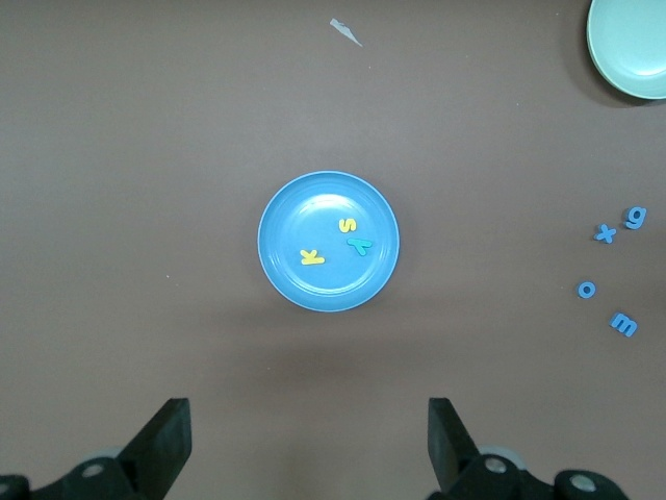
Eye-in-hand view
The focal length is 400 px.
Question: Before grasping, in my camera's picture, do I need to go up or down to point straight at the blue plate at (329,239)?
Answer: Up

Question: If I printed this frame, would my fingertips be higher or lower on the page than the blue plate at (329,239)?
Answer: Lower

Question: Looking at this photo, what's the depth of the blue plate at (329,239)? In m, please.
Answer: 0.582 metres

